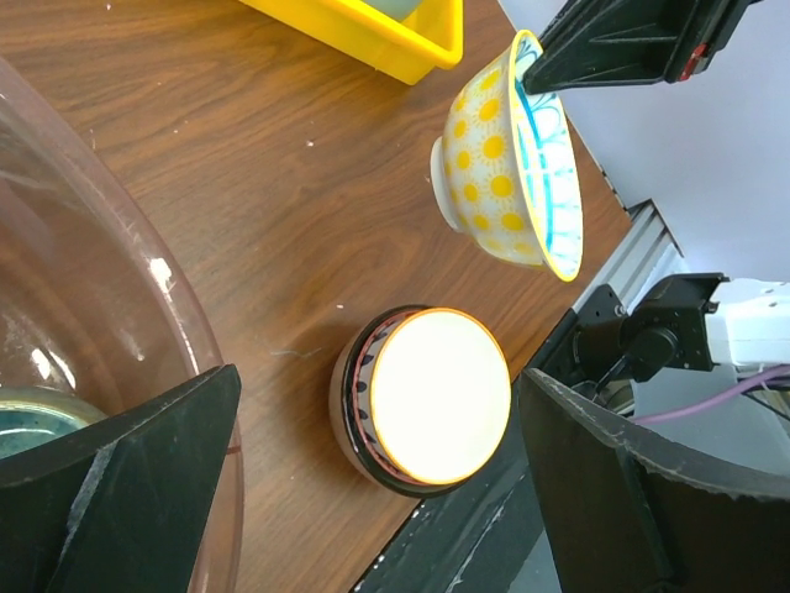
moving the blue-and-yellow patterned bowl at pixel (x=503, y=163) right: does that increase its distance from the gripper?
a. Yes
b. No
a.
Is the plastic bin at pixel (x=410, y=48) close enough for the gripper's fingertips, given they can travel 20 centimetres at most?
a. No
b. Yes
a.
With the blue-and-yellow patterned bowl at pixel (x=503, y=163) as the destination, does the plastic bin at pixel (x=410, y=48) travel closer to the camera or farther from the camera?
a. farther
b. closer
b.
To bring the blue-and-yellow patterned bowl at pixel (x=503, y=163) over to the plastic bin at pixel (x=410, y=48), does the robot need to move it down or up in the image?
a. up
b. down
a.
